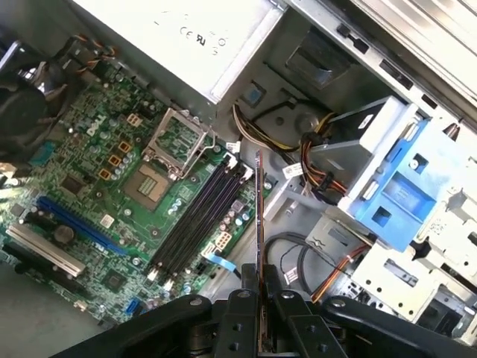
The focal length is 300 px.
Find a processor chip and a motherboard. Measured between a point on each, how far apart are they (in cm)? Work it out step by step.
Processor chip: pixel (146, 186), depth ≈ 33.0 cm
Motherboard: pixel (133, 205), depth ≈ 33.1 cm
Gap across the image ≈ 2.7 cm
Depth gap = 33.1 - 33.0 = 0.1 cm
Straight-line distance = sqrt(gap across the image^2 + depth gap^2) = sqrt(2.7^2 + 0.1^2) = 2.7 cm
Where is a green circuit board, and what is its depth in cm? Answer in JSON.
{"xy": [86, 163], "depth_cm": 32.4}
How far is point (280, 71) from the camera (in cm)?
33.4
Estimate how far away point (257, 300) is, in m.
0.116
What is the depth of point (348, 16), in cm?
18.5
